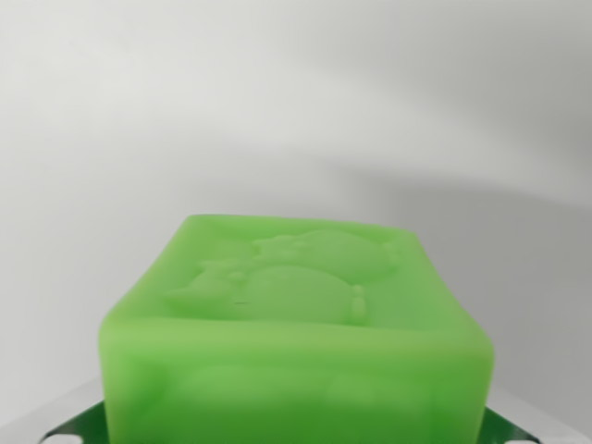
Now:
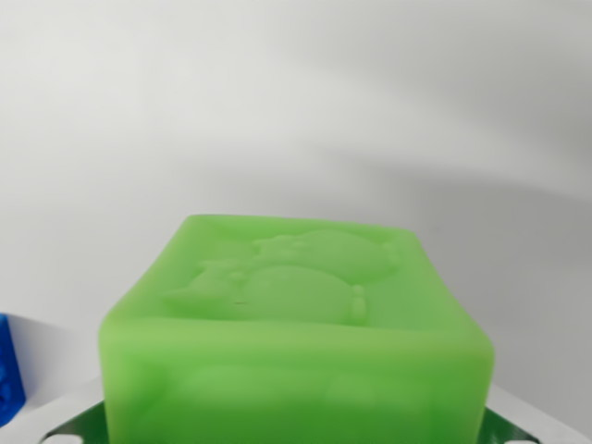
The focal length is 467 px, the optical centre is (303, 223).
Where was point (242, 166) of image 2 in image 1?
[122, 220]
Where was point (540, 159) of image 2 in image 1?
[441, 219]
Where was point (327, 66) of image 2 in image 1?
[209, 117]
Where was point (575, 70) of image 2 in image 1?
[476, 128]
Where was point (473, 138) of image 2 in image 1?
[369, 196]
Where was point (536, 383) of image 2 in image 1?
out of view
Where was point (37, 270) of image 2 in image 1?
out of view
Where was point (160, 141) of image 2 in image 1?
[31, 191]
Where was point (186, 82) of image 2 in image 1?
[55, 131]
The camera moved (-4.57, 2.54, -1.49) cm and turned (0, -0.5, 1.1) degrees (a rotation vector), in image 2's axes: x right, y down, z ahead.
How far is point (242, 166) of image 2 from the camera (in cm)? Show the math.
In image 1: (122, 220)
Lens distortion: small
With the camera's turn undone = (122, 220) rotated by (0, 0.5, -1.1) degrees = (127, 223)
Parallax in x = 127 - 242 = -115 px
Pixels from centre = 127 - 303 = -176 px
Depth = (focal length * move right - pixels from centre * move ahead) / parallax = (467 * (-4.57) - (-176) * (-1.49)) / (-115) = (-2134.19 - 262.24) / (-115) = -2396.43 / (-115) = 20.8 cm
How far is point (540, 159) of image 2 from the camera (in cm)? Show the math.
In image 1: (441, 219)
Lens distortion: small
With the camera's turn undone = (441, 219) rotated by (0, 0.5, -1.1) degrees = (445, 216)
Parallax in x = 445 - 540 = -95 px
Pixels from centre = 445 - 303 = 142 px
Depth = (focal length * move right - pixels from centre * move ahead) / parallax = (467 * (-4.57) - 142 * (-1.49)) / (-95) = (-2134.19 - (-211.58)) / (-95) = -1922.61 / (-95) = 20.2 cm
